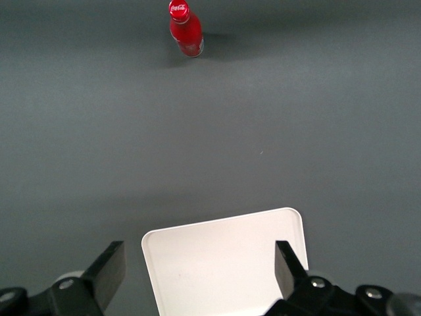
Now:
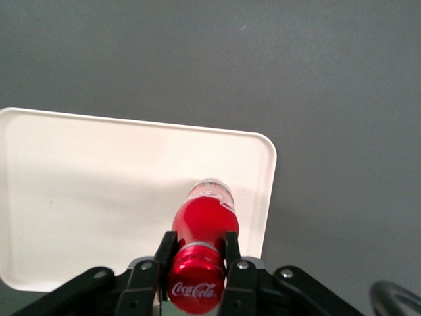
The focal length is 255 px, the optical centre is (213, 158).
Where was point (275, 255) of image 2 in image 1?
[318, 272]
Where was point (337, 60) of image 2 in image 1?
[321, 152]
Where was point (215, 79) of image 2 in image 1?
[253, 184]
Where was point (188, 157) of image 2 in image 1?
[250, 230]
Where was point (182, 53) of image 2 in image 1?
[231, 176]
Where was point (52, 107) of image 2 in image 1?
[169, 224]
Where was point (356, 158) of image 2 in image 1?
[351, 202]
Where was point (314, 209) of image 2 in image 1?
[334, 239]
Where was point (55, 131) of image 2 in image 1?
[174, 236]
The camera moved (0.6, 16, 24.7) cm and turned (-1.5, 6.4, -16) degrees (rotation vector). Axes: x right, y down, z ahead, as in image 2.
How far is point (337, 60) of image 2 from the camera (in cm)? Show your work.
In image 1: (321, 152)
Lens distortion: small
Without the rotation = (321, 152) rotated by (1.5, -6.4, 16) degrees = (288, 171)
Disparity in y = 171 - 60 = 111 px
Pixels from centre = 171 - 158 = 13 px
Depth = (focal length · move down - pixels from centre · move ahead) / disparity = (255 · 16 - 13 · 24.7) / 111 = (4080 - 321.1) / 111 = 3758.9 / 111 = 33.9 cm
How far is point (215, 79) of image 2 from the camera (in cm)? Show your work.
In image 1: (253, 184)
Lens distortion: small
Without the rotation = (253, 184) rotated by (1.5, -6.4, 16) degrees = (217, 183)
Disparity in y = 183 - 79 = 104 px
Pixels from centre = 183 - 158 = 25 px
Depth = (focal length · move down - pixels from centre · move ahead) / disparity = (255 · 16 - 25 · 24.7) / 104 = (4080 - 617.5) / 104 = 3462.5 / 104 = 33.3 cm
